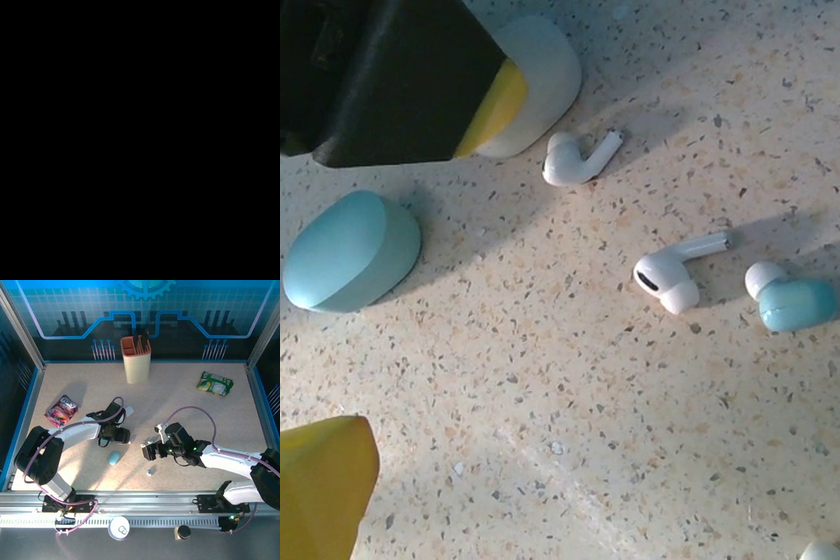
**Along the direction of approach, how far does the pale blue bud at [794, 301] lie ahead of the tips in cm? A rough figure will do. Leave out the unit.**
5

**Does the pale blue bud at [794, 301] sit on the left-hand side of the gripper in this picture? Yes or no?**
No.

